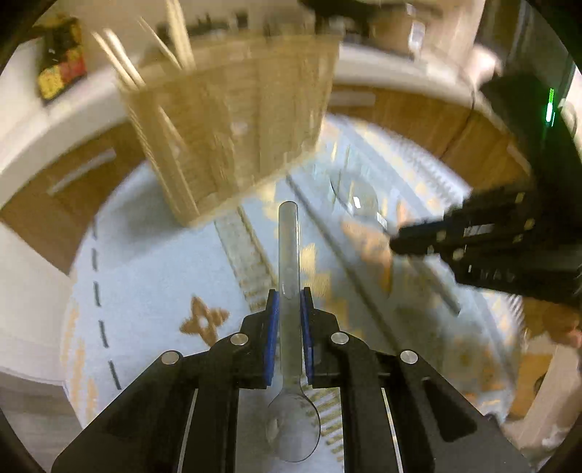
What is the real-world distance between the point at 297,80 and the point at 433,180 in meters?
0.248

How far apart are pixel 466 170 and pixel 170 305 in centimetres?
108.9

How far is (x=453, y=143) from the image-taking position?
0.625 m

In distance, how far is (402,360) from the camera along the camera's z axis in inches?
2.47

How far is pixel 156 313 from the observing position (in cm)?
15.5

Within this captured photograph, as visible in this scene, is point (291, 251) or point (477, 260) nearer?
point (477, 260)

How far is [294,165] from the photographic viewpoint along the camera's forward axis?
243mm

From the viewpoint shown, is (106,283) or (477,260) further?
(106,283)

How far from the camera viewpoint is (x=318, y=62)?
142 millimetres

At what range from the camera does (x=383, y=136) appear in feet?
1.019

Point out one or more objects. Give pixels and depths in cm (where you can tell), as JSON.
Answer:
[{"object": "round light-blue mat", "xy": [145, 262], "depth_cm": 17.6}, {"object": "clear plastic spoon", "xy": [289, 247]}, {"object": "colourful box", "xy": [60, 69]}, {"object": "beige slotted utensil basket", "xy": [232, 138], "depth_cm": 15.1}]

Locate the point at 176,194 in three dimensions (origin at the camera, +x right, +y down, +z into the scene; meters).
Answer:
(-0.090, -0.036, 0.156)

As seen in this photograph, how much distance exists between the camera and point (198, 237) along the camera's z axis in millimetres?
194

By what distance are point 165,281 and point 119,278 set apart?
0.055m

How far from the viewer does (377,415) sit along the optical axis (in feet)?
0.139

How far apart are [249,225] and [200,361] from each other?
5.80 inches

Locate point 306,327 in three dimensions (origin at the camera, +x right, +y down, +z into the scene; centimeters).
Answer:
(0.6, 3.5, 8.8)

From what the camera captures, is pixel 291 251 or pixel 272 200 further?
pixel 272 200
